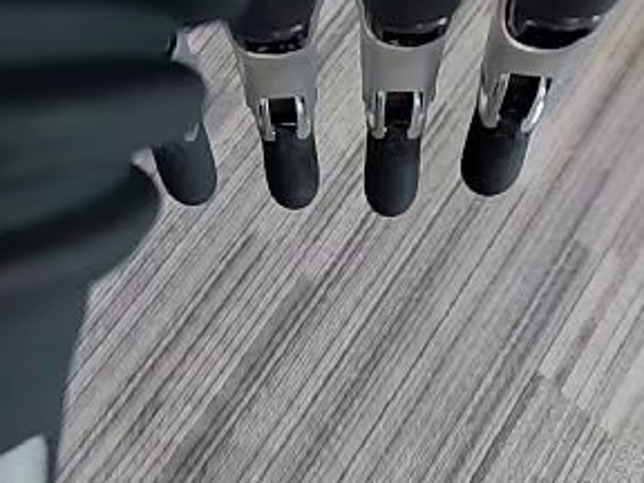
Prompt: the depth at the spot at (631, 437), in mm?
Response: I'd estimate 646 mm.

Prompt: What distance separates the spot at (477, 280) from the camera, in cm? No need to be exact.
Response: It's roughly 61 cm from the lens.

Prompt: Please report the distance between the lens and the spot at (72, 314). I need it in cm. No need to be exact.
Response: Its depth is about 7 cm.

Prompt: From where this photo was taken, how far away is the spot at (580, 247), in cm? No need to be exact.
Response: The camera is 66 cm from the spot at (580, 247).

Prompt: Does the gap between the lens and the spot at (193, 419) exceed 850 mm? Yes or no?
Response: no

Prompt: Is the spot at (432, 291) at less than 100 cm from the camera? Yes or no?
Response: yes

